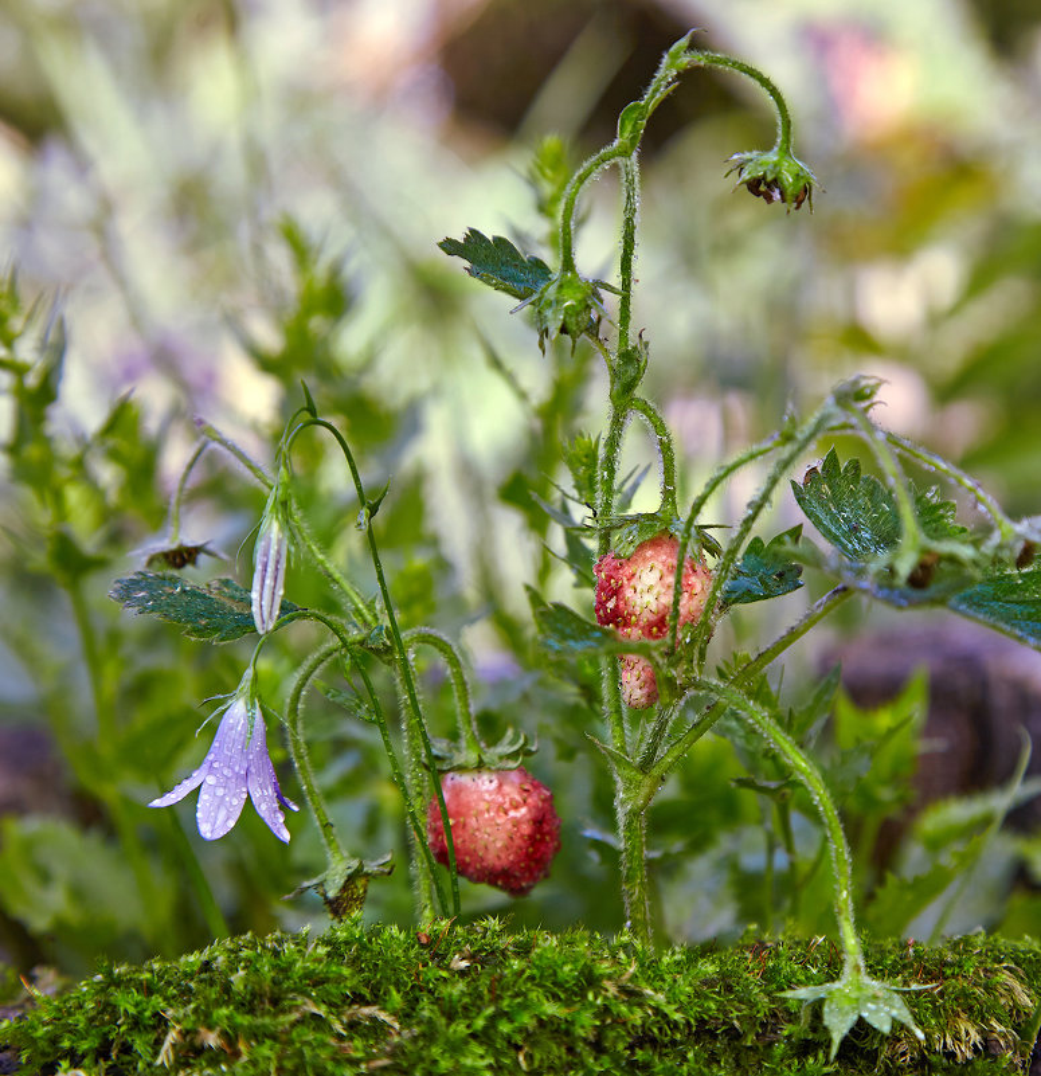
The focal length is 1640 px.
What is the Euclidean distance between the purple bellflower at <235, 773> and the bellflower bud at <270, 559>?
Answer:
0.026 m.
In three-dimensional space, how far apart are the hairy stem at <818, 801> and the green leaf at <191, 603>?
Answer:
0.075 m.
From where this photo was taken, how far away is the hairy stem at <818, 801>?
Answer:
0.177 m.
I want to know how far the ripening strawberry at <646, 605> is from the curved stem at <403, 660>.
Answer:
0.029 m.
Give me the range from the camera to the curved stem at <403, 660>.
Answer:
0.192 m.
